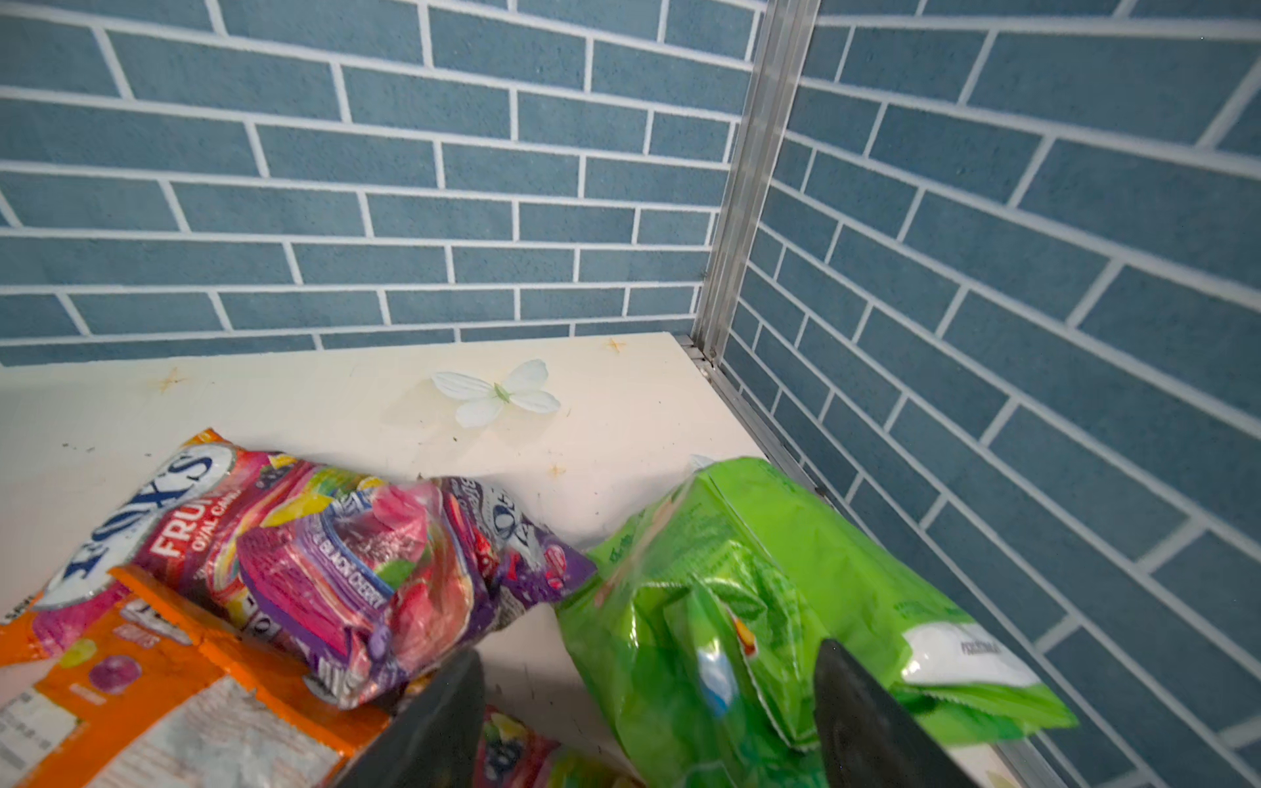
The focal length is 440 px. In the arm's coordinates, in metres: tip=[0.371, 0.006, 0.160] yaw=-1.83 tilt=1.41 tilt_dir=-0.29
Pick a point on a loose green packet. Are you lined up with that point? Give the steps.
Loose green packet: pixel (783, 601)
Going straight down, the gripper lands: below the picture
Offset right in the picture ≈ 0.054 m
Offset up in the picture ≈ 0.038 m
Picture right, in the arm's axes = (cos(yaw), sin(yaw)) = (cos(-1.83), sin(-1.83)) = (-0.256, -0.967)
Picture up, in the arm's axes = (-sin(yaw), cos(yaw)) = (0.967, -0.256)
Move = offset right × picture right + offset up × picture up = 0.054 × (-0.256, -0.967) + 0.038 × (0.967, -0.256) = (0.023, -0.062) m
Goal = tip + move = (0.371, 0.006) + (0.023, -0.062) = (0.394, -0.056) m
Length of the move = √(0.023² + (-0.062)²) = 0.066 m
Lined up (within 0.02 m)? 0.066 ≥ 0.02, so no
